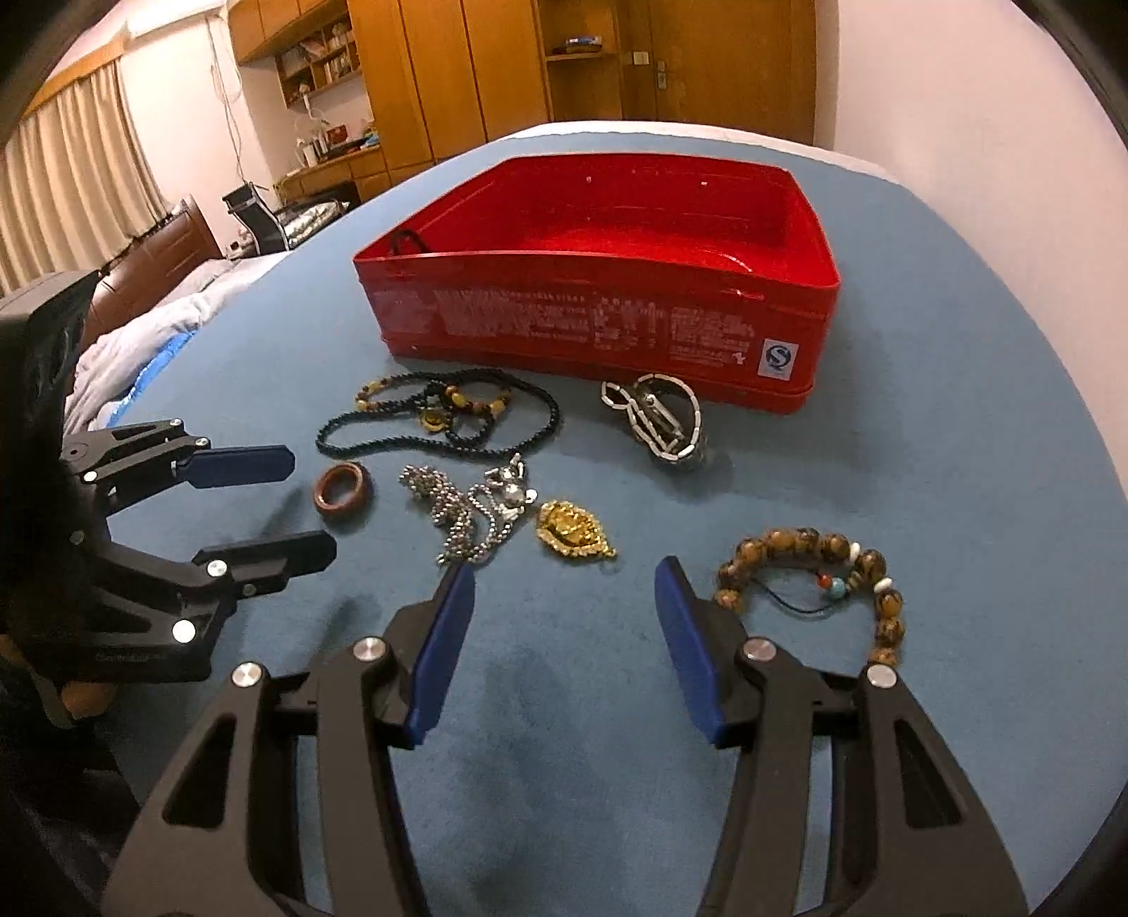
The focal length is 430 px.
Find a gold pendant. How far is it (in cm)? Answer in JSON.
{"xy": [573, 531], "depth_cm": 15.3}
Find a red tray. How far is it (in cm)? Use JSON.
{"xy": [607, 311], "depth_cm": 17.8}
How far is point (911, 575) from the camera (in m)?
0.126
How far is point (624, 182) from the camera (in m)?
0.317
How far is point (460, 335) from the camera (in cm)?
21.7
